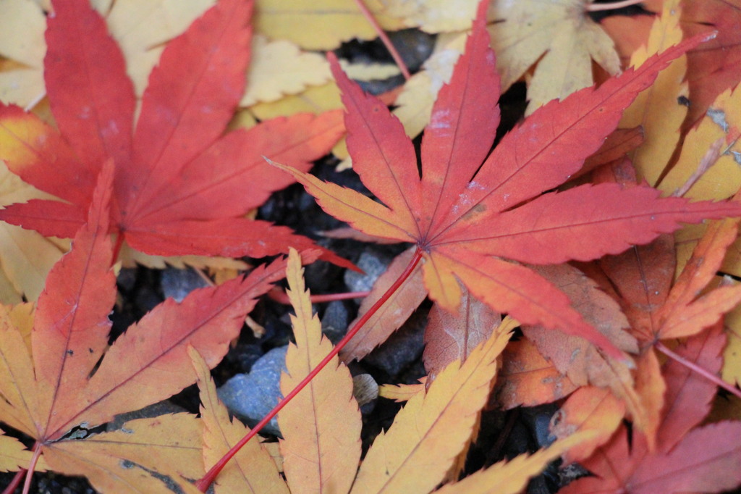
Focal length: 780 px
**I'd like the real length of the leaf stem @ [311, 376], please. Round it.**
0.04 m

